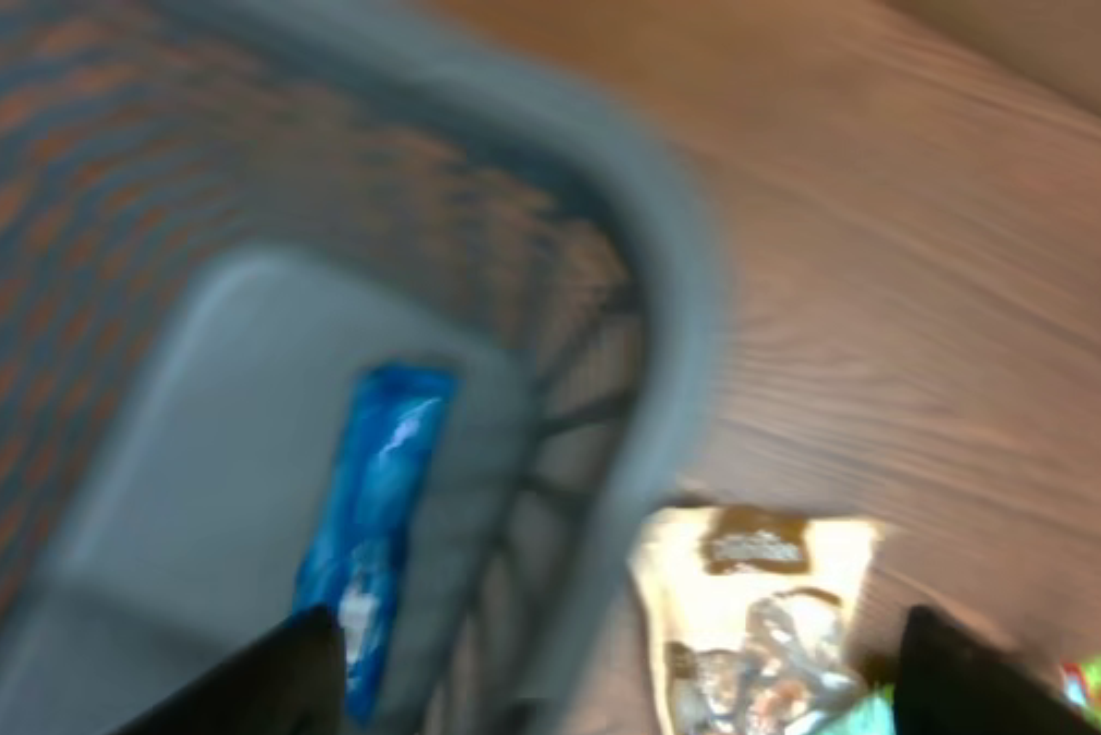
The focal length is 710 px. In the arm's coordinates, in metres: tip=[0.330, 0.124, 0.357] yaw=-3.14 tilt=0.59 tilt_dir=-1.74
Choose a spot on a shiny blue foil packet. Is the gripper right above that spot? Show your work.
Shiny blue foil packet: pixel (356, 555)
Going straight down, the gripper lands at: (565, 570)
Error right in the image ~ -0.103 m
Error up in the image ~ -0.019 m, after correcting for the viewing angle (in raw pixels, the point is above the landing spot)
Image right, in the arm's axes = (cos(yaw), sin(yaw)) = (cos(-3.14), sin(-3.14)) = (-1.000, -0.002)
Image up, in the arm's axes = (-sin(yaw), cos(yaw)) = (0.002, -1.000)
Move = error right * image right + error up * image up = -0.103 * (-1.000, -0.002) + (-0.019) * (0.002, -1.000) = (0.103, 0.019) m
New position = tip + move = (0.330, 0.124) + (0.103, 0.019) = (0.433, 0.143) m
Length of the move = sqrt(0.103**2 + 0.019**2) = 0.105 m
Lined up (within 0.02 m)? 0.105 >= 0.02, so no
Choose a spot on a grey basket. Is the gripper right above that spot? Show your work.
Grey basket: pixel (260, 195)
Going straight down, the gripper lands at: (565, 570)
Error right in the image ~ -0.149 m
Error up in the image ~ 0.165 m
Image right, in the arm's axes = (cos(yaw), sin(yaw)) = (cos(-3.14), sin(-3.14)) = (-1.000, -0.002)
Image up, in the arm's axes = (-sin(yaw), cos(yaw)) = (0.002, -1.000)
Move = error right * image right + error up * image up = -0.149 * (-1.000, -0.002) + 0.165 * (0.002, -1.000) = (0.149, -0.165) m
New position = tip + move = (0.330, 0.124) + (0.149, -0.165) = (0.479, -0.041) m
Length of the move = sqrt(0.149**2 + (-0.165)**2) = 0.222 m
Lined up (within 0.02 m)? 0.222 >= 0.02, so no
